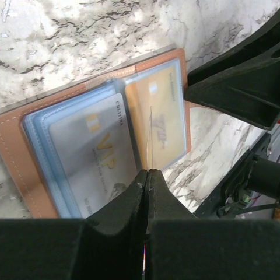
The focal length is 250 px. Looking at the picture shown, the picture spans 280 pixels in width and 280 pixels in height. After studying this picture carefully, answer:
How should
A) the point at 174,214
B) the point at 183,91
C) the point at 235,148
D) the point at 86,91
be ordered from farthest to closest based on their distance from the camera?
the point at 235,148
the point at 183,91
the point at 86,91
the point at 174,214

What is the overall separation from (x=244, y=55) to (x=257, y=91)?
1.30 inches

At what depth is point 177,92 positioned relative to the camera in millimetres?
223

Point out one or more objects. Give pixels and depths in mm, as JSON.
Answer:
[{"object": "silver card", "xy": [92, 157], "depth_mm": 176}]

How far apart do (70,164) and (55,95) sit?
0.144 ft

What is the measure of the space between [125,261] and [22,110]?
11.1 cm

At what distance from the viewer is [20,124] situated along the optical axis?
139 millimetres

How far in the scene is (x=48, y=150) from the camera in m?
0.151

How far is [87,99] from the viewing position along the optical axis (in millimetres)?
160

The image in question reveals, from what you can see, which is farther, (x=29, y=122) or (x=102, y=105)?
(x=102, y=105)

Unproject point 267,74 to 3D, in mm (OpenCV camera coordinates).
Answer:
(102, -52, 194)

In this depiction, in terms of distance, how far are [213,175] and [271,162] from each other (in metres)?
0.146

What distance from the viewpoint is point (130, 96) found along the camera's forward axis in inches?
7.33

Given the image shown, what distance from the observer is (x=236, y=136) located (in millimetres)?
377

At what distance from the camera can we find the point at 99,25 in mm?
162

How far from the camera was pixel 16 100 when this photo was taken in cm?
13.8

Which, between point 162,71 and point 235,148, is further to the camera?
point 235,148

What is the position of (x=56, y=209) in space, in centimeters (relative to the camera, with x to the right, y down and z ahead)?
(-5.4, 4.5, 16.8)
